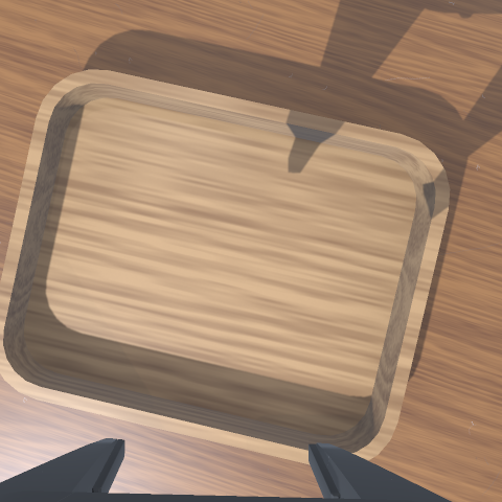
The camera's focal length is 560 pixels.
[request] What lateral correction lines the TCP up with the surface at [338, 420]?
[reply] right by 2.1 inches
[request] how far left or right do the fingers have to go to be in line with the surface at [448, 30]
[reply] right by 4.0 inches
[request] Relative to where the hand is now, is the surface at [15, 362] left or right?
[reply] left
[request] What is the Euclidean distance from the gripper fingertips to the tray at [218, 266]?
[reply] 4.3 inches
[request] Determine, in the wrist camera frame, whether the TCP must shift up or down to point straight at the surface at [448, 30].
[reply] up
